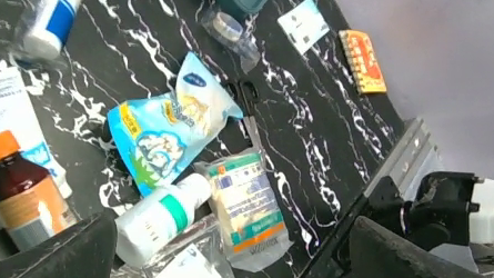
**Question:** Which horizontal direction in the image must a gripper holding the blue packet at (160,132) go to deliver it to the orange cap at (0,145), right or left?
**Answer:** Left.

**Question:** The arm must reach the blue packet at (160,132), starting from the orange cap at (0,145); which direction across the image is that, left or right?
**Answer:** Right.

